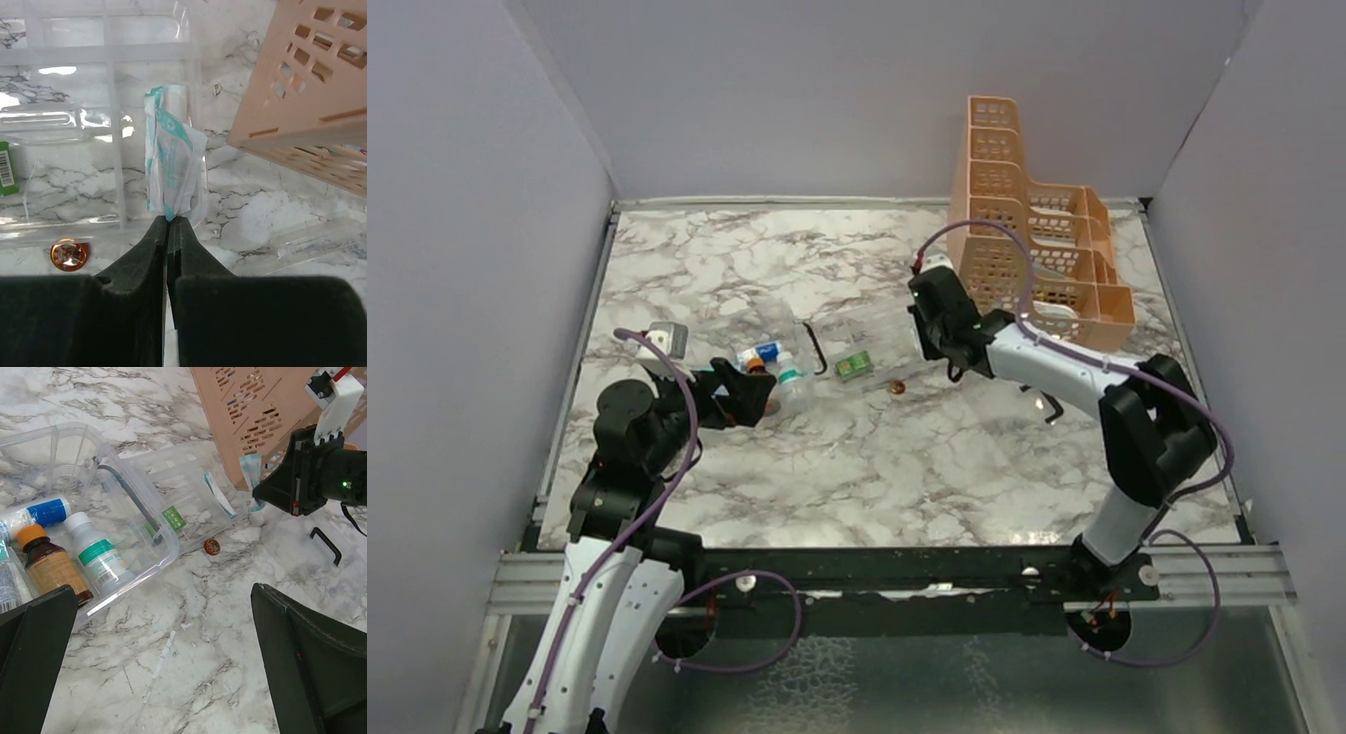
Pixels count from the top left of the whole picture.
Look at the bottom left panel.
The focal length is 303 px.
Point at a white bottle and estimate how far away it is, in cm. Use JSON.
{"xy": [101, 557], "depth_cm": 32.6}
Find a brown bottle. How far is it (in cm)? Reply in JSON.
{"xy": [50, 566], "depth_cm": 29.8}
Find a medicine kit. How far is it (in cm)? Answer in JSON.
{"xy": [131, 493], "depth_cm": 34.8}
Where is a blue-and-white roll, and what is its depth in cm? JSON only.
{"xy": [28, 515], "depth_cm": 32.0}
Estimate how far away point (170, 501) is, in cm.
46.5
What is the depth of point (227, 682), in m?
0.386
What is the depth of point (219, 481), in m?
0.536
